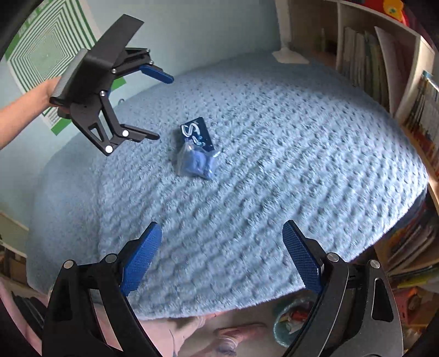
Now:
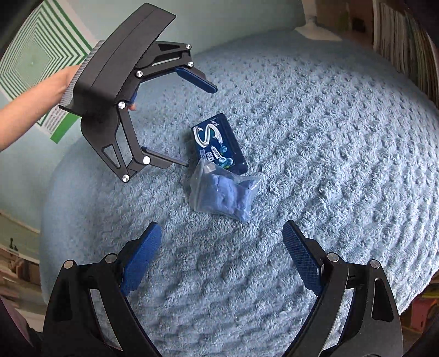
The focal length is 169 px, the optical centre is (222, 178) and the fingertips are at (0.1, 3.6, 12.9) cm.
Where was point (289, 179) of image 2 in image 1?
[240, 156]
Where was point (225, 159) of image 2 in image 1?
[200, 143]
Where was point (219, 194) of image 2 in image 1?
[195, 160]
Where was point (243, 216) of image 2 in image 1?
[209, 174]
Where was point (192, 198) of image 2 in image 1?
[177, 168]
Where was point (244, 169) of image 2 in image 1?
[211, 148]
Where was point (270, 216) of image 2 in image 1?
[226, 176]
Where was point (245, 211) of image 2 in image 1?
[209, 171]
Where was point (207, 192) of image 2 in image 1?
[187, 161]
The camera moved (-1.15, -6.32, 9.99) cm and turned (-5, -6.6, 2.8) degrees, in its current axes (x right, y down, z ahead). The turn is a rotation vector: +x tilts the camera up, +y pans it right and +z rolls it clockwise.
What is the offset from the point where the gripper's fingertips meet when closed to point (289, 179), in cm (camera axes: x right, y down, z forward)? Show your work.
Match in image 1: (240, 156)
Lens distortion: small
With the camera's turn undone = (240, 156) rotated by (5, 6.6, -2.8) degrees = (259, 139)
Shift in y = 139 − 179 = -40 px
Pixels from centre = 139 − 178 = -39 px
Depth = (focal length × move down − pixels from centre × move ahead) / shift = (169 × (-6.32) − (-39) × 9.99) / (-40) = (-1068.08 − (-389.61)) / (-40) = -678.47 / (-40) = 17.0 cm
Right of the camera ≈ 7.2 cm
Down from the camera ≈ 0.1 cm
From the fingertips = (right, down, depth) − fingertips = (7.2, 0.1, 17.0) − (0.1, 3.6, 12.9) = (7.1, -3.5, 4.1) cm
Between the fingers? no
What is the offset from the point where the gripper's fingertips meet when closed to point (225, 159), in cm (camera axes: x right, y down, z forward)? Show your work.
Match in image 1: (200, 143)
Lens distortion: small
With the camera's turn undone = (200, 143) rotated by (5, 6.6, -2.8) degrees = (217, 128)
Shift in y = 128 − 159 = -31 px
Pixels from centre = 128 − 178 = -50 px
Depth = (focal length × move down − pixels from centre × move ahead) / shift = (169 × (-6.32) − (-50) × 9.99) / (-31) = (-1068.08 − (-499.5)) / (-31) = -568.58 / (-31) = 18.3 cm
Right of the camera = (x − centre x) × depth / focal length = (225 − 222) × 18.3 / 169 = 0.3 cm
Down from the camera = (y − centre y) × depth / focal length = (159 − 178) × 18.3 / 169 = -2.1 cm
From the fingertips = (right, down, depth) − fingertips = (0.3, -2.1, 18.3) − (0.1, 3.6, 12.9) = (0.2, -5.7, 5.4) cm
Between the fingers? no
